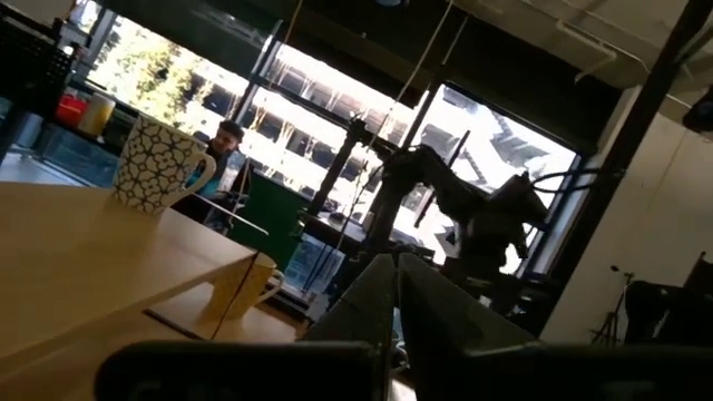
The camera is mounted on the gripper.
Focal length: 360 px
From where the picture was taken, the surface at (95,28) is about 3.1 m away.
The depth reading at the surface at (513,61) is 3.1 m.
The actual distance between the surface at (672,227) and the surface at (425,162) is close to 3.1 m.
